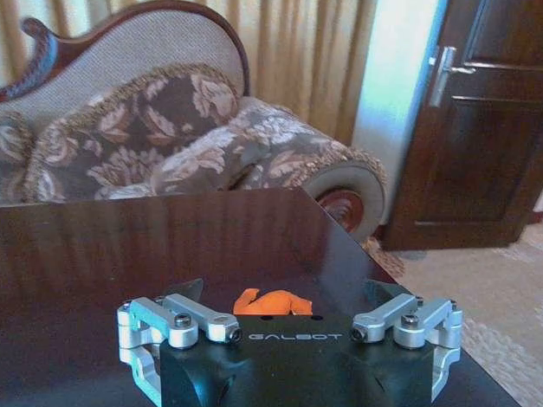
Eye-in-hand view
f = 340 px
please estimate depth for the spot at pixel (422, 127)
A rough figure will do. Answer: Approximately 154 centimeters.
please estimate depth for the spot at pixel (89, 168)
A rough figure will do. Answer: Approximately 114 centimeters.
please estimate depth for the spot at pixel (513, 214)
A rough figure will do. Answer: Approximately 185 centimeters.
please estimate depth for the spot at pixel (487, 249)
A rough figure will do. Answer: Approximately 192 centimeters.
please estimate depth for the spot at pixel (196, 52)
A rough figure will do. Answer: Approximately 135 centimeters.
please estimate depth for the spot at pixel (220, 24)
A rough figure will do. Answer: Approximately 141 centimeters.
